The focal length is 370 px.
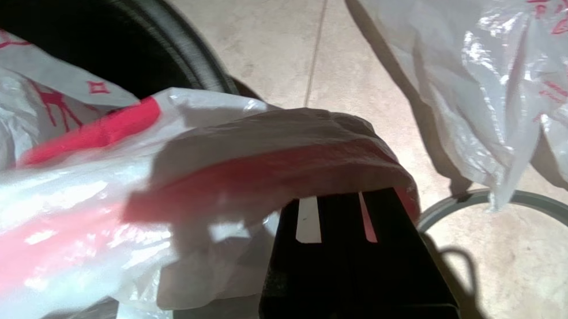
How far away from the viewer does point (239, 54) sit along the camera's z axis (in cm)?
42.4

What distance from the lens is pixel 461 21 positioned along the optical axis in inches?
10.49

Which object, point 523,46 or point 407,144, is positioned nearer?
point 523,46

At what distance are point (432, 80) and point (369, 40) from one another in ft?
0.43

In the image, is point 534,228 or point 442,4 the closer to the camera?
point 442,4

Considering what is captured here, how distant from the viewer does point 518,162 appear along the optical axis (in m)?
0.26

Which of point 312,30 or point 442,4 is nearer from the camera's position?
point 442,4

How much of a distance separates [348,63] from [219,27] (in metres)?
0.16

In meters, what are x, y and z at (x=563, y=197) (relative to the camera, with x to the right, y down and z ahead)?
(0.290, 0.039, 0.372)

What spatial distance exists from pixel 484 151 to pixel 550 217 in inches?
6.56

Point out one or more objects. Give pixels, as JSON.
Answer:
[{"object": "new bag", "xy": [252, 164]}]

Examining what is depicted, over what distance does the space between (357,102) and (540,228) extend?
0.23 metres

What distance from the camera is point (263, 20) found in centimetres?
42.5

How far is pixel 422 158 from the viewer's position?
1.282 feet

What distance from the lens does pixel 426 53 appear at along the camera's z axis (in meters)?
0.29

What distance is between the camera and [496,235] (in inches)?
14.78

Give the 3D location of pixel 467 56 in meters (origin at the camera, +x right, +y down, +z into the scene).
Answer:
(0.135, -0.076, 0.263)

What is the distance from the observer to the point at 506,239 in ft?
1.23
